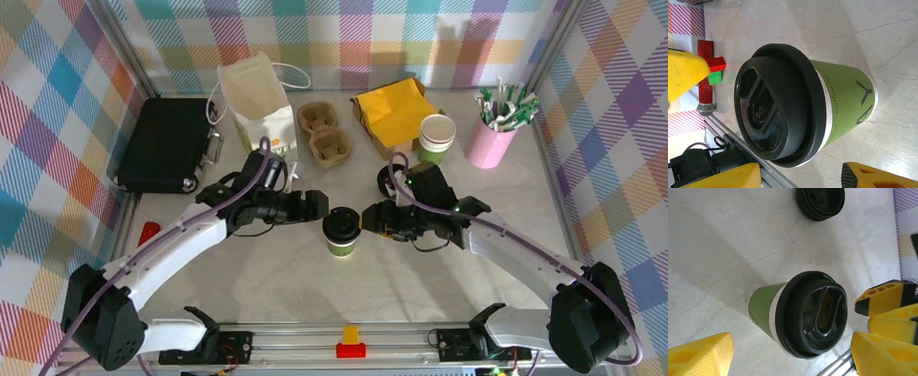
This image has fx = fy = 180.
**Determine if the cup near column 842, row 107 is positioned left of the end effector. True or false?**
False.

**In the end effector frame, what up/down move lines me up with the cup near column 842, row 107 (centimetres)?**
Up by 1.7 centimeters.

